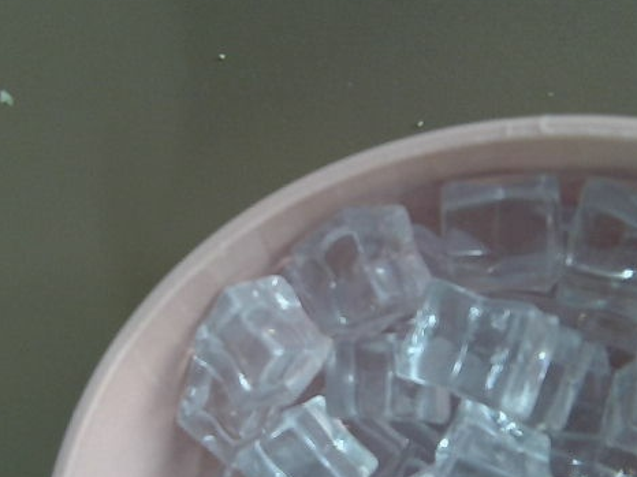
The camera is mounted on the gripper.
<question>Determine whether the ice located at 499,222 is narrower than 6 cm. Yes or no?</question>
<answer>Yes</answer>
<question>Give the depth of the ice located at 499,222 relative to the camera. [centimetres]</question>
<answer>13.3</answer>
